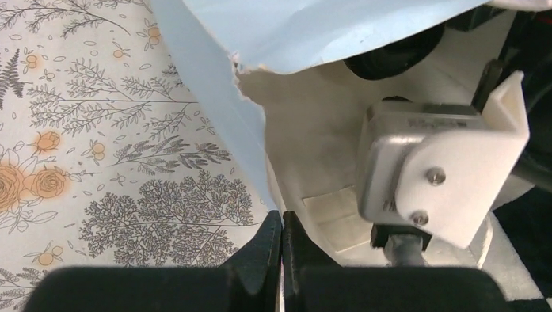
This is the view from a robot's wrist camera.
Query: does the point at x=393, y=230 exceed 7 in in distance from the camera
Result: no
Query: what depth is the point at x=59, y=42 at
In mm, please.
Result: 345 mm
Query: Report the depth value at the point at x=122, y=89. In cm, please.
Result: 34.2 cm
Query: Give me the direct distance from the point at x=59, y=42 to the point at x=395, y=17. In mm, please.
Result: 356 mm
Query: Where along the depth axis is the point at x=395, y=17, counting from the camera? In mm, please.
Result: 100 mm
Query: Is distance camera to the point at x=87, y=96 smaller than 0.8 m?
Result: yes
